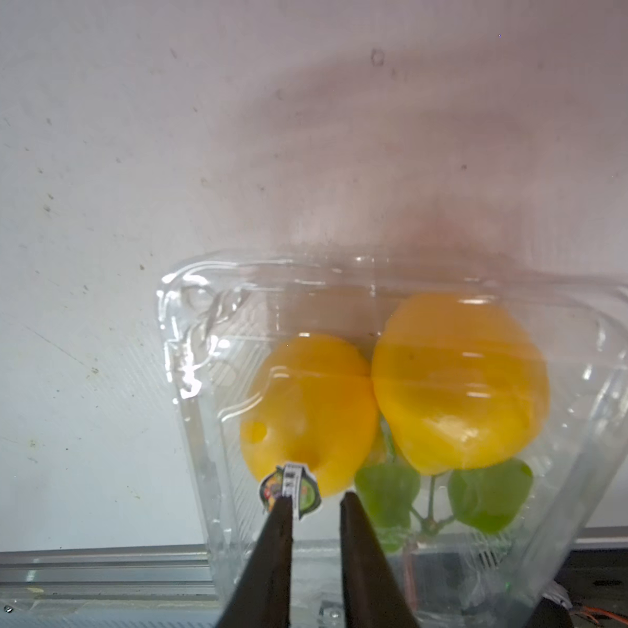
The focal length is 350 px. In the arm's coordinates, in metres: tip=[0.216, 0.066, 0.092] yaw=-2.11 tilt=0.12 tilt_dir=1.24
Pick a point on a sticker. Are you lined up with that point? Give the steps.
Sticker: pixel (292, 480)
Spot straight below the gripper: (334, 408)
Gap right in the image: about -0.013 m
Gap up in the image: about -0.015 m
Image right, in the arm's axes = (cos(yaw), sin(yaw)) = (cos(-2.11), sin(-2.11)) = (-0.513, -0.858)
Image up, in the arm's axes = (-sin(yaw), cos(yaw)) = (0.858, -0.513)
Move = gap right * image right + gap up * image up = -0.013 * (-0.513, -0.858) + (-0.015) * (0.858, -0.513) = (-0.006, 0.019) m
New position = tip + move = (0.216, 0.066) + (-0.006, 0.019) = (0.210, 0.085) m
Length of the move = sqrt((-0.006)^2 + 0.019^2) = 0.01992 m
Lined up (within 0.02 m)? 0.01992 < 0.02, so yes
